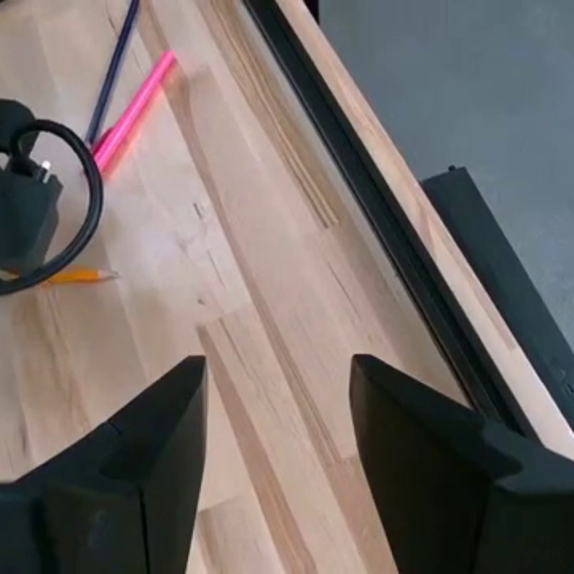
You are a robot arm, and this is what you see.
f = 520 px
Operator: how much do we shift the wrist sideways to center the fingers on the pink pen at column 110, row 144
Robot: Left: 11.3 centimetres
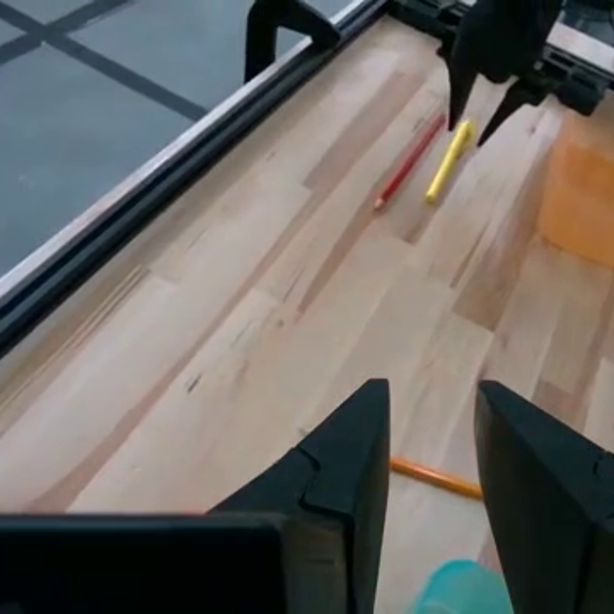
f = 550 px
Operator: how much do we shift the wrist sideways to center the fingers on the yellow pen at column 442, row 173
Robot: Right: 3.7 centimetres
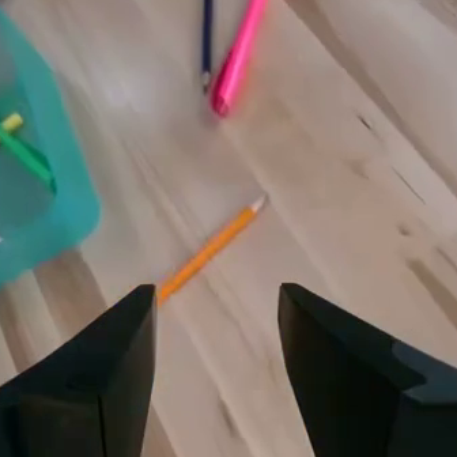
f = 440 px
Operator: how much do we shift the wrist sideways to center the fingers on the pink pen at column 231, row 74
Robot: Right: 2.6 centimetres
